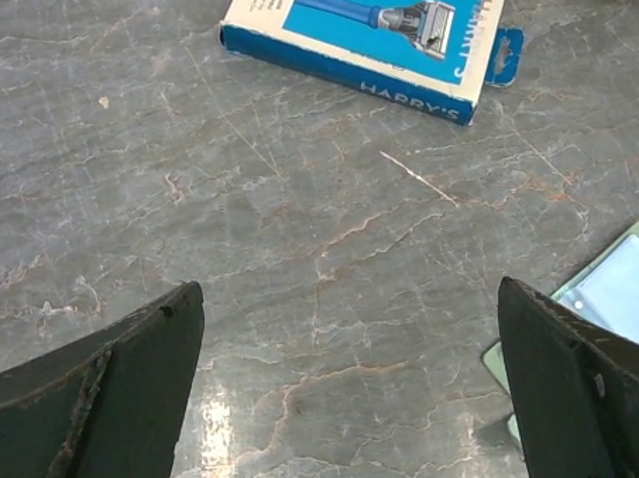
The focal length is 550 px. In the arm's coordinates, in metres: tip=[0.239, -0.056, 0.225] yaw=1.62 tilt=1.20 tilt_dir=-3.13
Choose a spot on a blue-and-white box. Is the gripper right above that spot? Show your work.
Blue-and-white box: at (391, 23)
Going straight down, the gripper lands at: (321, 367)
Error right in the picture ~ 0.047 m
Error up in the picture ~ 0.241 m
Picture right, in the arm's axes = (cos(yaw), sin(yaw)) = (cos(1.62), sin(1.62)) = (-0.049, 0.999)
Picture up, in the arm's axes = (-sin(yaw), cos(yaw)) = (-0.999, -0.049)
Move = error right * picture right + error up * picture up = 0.047 * (-0.049, 0.999) + 0.241 * (-0.999, -0.049) = (-0.243, 0.035) m
Goal = tip + move = (0.239, -0.056) + (-0.243, 0.035) = (-0.004, -0.021) m
Length of the move = sqrt((-0.243)**2 + 0.035**2) = 0.246 m
Lined up (within 0.02 m)? 0.246 >= 0.02, so no
